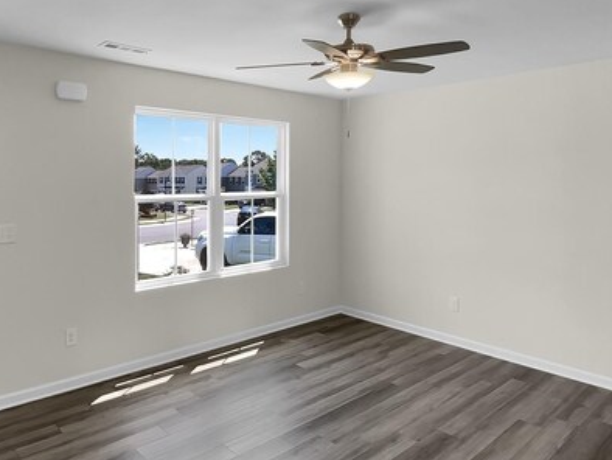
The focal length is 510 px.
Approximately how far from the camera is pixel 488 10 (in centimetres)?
302

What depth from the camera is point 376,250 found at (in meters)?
5.76

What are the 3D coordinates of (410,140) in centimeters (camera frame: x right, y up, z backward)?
(103, 88, -542)

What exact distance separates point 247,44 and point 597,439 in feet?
11.1

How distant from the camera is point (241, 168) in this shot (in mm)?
5079

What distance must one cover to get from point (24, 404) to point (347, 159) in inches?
164

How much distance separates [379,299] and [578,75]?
2714 millimetres

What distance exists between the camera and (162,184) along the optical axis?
171 inches

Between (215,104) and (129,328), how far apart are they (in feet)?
6.97

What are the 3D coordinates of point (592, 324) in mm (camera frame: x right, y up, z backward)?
(2247, -765, -4306)

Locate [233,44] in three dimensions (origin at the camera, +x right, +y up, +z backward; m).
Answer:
(-0.50, 1.24, -3.51)

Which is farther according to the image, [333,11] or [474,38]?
[474,38]

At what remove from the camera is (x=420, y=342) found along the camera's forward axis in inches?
202

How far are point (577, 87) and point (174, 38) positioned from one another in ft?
10.2

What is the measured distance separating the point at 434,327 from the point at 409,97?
233 cm

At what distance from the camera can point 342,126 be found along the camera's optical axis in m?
5.98

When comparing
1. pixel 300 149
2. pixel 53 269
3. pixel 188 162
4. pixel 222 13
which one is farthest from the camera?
pixel 300 149

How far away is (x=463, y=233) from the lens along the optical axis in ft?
16.6

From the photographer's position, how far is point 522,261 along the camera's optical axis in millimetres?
4697

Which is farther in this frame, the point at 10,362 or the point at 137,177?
the point at 137,177

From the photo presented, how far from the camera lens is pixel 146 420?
3.18 metres

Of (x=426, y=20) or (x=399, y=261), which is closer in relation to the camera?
(x=426, y=20)

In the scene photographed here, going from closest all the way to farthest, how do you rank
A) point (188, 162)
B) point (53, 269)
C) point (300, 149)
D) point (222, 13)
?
point (222, 13), point (53, 269), point (188, 162), point (300, 149)
